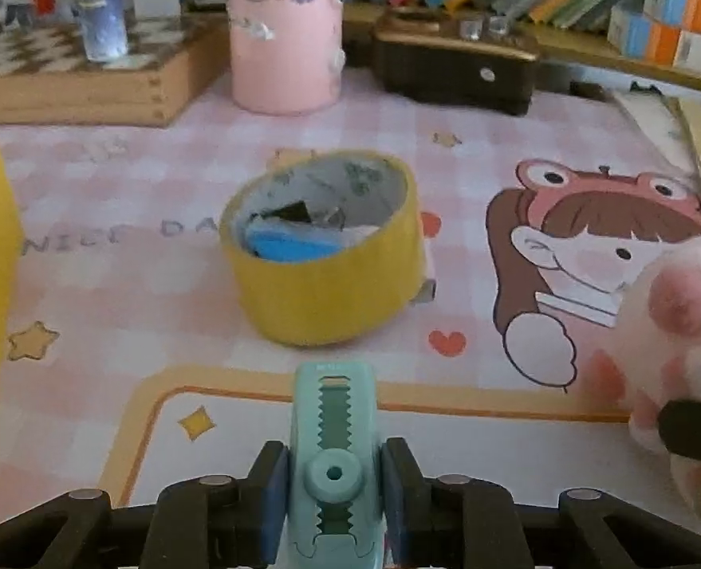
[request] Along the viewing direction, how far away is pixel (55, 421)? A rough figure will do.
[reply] It's 0.21 metres away.
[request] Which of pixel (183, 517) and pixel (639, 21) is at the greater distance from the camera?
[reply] Pixel (639, 21) is more distant.
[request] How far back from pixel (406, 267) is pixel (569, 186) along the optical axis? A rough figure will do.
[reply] Around 0.12 metres, I think.
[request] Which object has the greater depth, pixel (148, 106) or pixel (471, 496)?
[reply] Pixel (148, 106) lies farther out.
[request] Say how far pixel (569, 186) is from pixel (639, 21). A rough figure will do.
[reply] 0.25 metres
